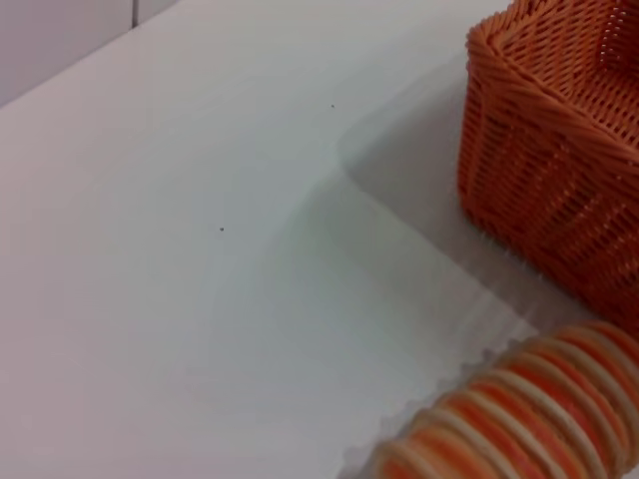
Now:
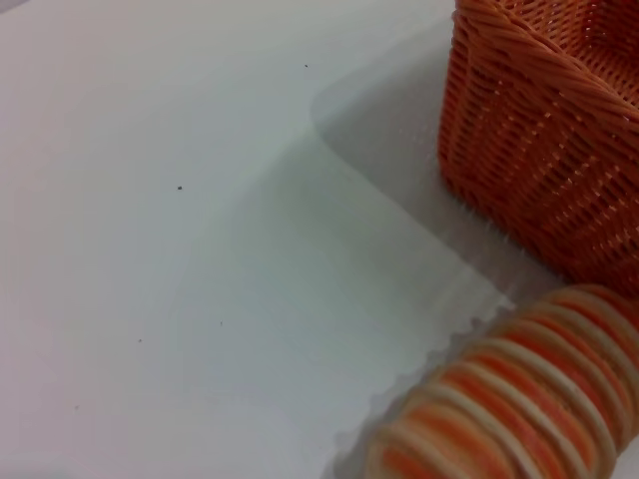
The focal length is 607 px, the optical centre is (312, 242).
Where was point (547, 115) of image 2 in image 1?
[556, 156]
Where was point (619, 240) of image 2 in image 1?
[628, 268]
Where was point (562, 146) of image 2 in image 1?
[571, 184]
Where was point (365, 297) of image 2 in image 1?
[394, 325]
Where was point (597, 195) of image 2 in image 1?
[606, 227]
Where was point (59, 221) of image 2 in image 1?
[120, 264]
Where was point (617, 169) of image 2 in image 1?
[623, 205]
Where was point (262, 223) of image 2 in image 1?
[297, 258]
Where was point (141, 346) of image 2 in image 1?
[196, 376]
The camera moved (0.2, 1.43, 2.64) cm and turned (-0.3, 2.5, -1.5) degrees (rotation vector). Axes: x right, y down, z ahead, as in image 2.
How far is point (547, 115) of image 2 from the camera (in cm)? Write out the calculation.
In image 1: (556, 156)
Lens distortion: small
Corrected for the turn = (556, 156) rotated by (0.3, -2.5, 1.5) degrees = (528, 160)
Disparity in y = 160 − 115 = 45 px
Pixels from centre = 160 − 242 = -82 px
Depth = (focal length × move down − pixels from centre × move ahead) ÷ disparity = (607 × 1.43 − (-82) × 2.64) ÷ 45 = (868.01 − (-216.48)) ÷ 45 = 1084.49 ÷ 45 = 24.1 cm
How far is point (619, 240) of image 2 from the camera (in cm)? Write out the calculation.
In image 1: (628, 268)
Lens distortion: small
Corrected for the turn = (628, 268) rotated by (0.3, -2.5, 1.5) degrees = (594, 272)
Disparity in y = 272 − 240 = 32 px
Pixels from centre = 272 − 242 = 30 px
Depth = (focal length × move down − pixels from centre × move ahead) ÷ disparity = (607 × 1.43 − 30 × 2.64) ÷ 32 = (868.01 − 79.2) ÷ 32 = 788.81 ÷ 32 = 24.7 cm
